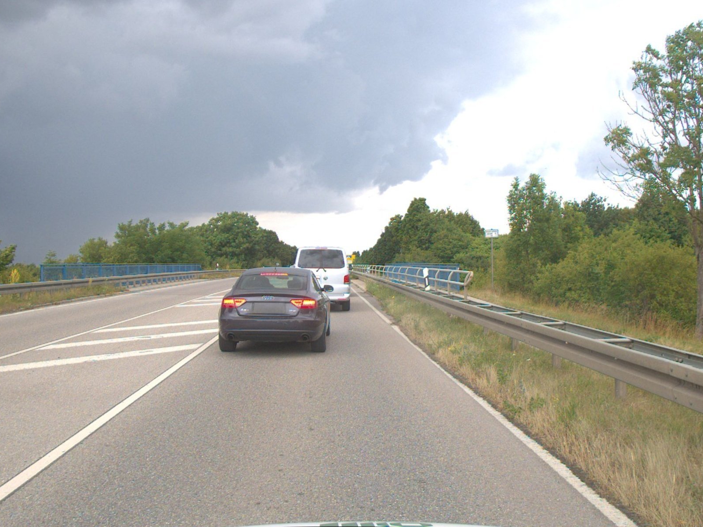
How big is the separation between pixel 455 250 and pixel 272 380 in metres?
56.1

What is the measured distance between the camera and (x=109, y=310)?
21698 mm

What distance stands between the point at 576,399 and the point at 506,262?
2598 cm

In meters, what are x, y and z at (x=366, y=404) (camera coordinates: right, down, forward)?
(0.16, 1.43, 7.55)

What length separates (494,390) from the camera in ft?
26.3

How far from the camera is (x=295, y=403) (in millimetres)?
7652

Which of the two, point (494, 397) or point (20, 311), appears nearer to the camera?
point (494, 397)

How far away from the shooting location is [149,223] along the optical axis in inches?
2481

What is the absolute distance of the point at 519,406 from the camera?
7.00m

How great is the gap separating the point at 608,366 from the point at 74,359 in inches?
309

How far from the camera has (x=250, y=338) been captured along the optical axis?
11.3 meters

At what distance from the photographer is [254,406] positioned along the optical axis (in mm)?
7417

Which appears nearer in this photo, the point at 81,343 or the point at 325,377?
the point at 325,377

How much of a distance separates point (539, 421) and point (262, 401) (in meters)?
2.94

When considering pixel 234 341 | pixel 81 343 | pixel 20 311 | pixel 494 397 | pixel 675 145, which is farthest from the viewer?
pixel 20 311

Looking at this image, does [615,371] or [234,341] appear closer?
[615,371]

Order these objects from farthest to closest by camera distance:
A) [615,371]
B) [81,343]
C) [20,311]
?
[20,311] > [81,343] > [615,371]

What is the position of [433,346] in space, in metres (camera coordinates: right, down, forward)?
(1.38, 1.34, 12.12)

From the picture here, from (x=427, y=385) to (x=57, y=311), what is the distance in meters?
16.1

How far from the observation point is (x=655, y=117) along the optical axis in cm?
1528

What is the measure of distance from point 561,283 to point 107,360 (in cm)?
1710

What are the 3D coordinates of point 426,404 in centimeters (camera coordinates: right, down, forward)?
(80, 143, 759)

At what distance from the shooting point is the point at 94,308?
2264 cm
